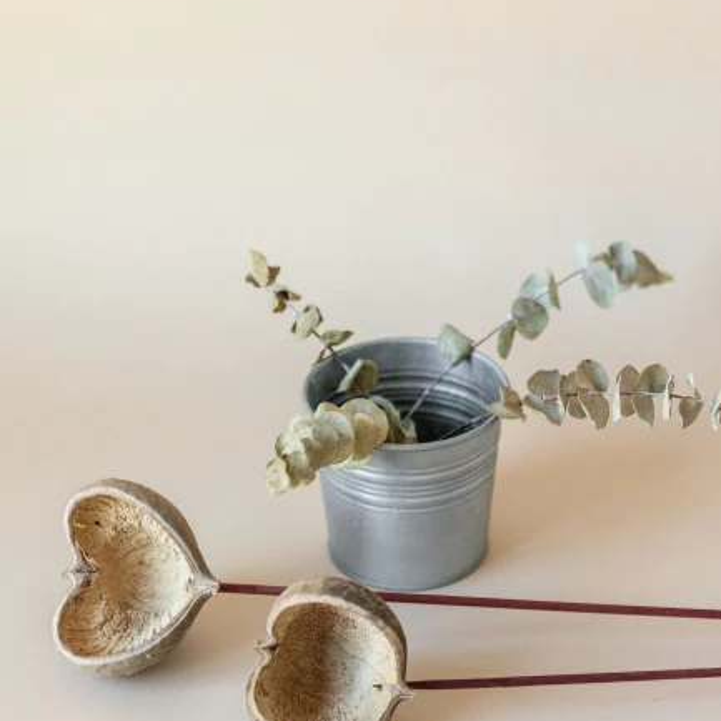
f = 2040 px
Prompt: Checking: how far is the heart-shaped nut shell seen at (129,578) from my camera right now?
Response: approximately 109.0 centimeters

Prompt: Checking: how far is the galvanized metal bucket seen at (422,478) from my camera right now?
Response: approximately 110.5 centimeters

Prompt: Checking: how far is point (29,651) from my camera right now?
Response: approximately 109.8 centimeters

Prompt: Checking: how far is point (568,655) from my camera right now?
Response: approximately 109.7 centimeters

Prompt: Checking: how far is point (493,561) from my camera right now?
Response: approximately 118.3 centimeters

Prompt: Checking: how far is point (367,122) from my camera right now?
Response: approximately 148.6 centimeters

